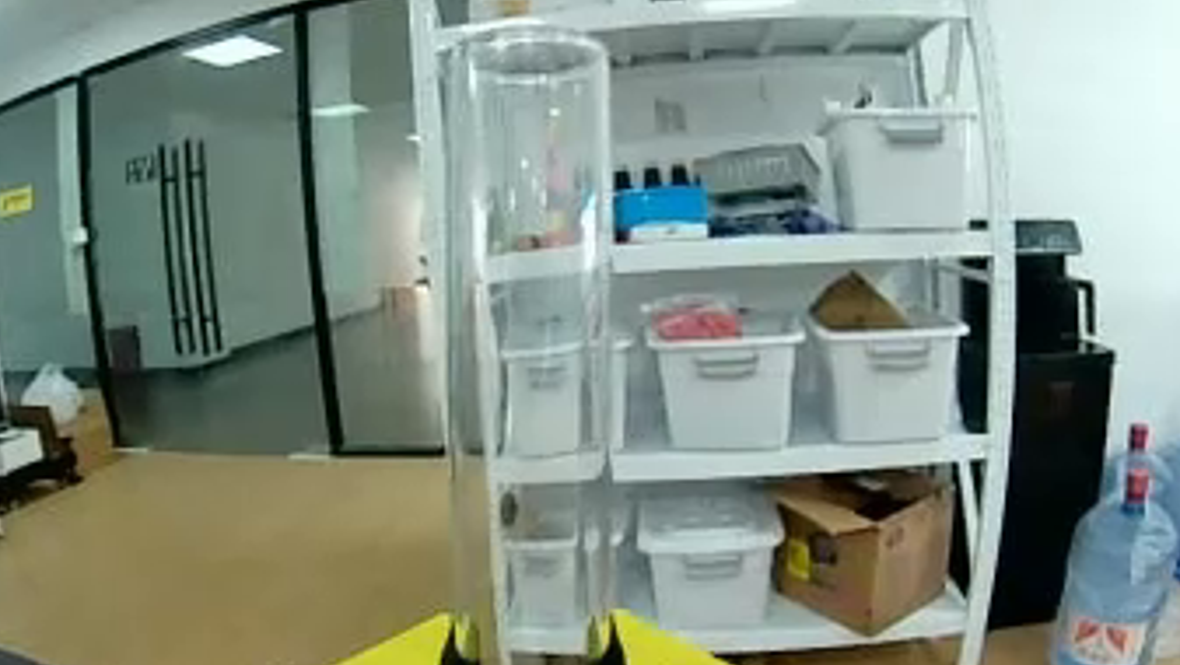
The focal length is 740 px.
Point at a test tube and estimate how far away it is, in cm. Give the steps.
Pixel: (558, 456)
Endpoints: (456, 566), (610, 564)
Size in pixels = sqrt((610 - 456)**2 + (566 - 564)**2) = 154 px
Actual size ~ 2.0 cm
Distance from the camera = focal length * actual size / size in pixels = 740 * 2.0 / 154 = 9.6 cm
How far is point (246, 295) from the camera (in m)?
3.482
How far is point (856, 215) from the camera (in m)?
1.299
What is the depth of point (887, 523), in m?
1.341
